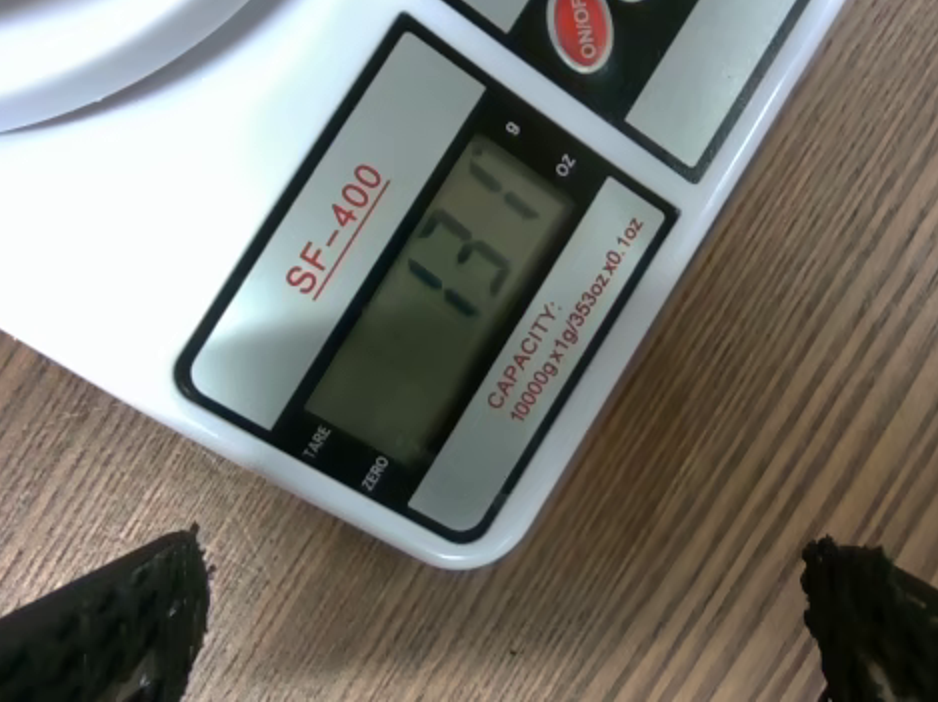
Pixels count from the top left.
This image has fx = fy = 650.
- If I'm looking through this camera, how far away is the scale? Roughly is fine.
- 4 inches.
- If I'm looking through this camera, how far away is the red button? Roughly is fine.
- 4 inches.
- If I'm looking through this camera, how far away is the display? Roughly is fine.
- 4 inches.
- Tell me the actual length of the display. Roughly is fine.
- 2 inches.
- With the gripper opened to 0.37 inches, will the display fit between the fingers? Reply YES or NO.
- NO.
